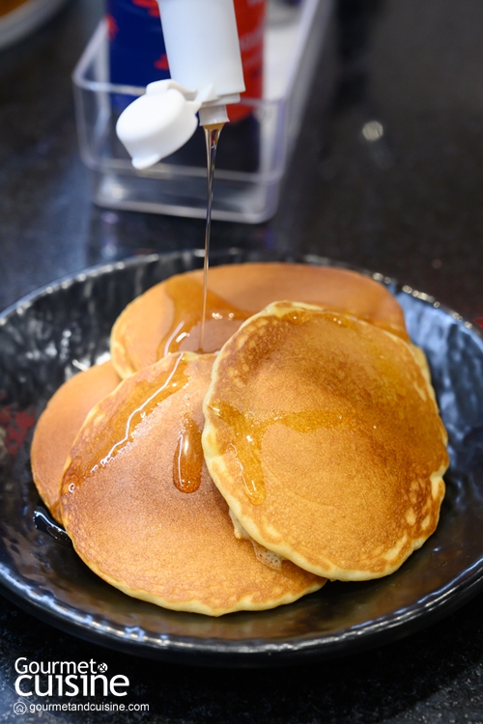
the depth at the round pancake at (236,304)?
50.4 centimeters
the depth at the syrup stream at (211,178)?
45.6 centimeters
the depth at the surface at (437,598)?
40.3 centimeters
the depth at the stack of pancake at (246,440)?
42.3 centimeters
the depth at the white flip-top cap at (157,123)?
39.8 centimeters
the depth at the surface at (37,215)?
68.0 centimeters
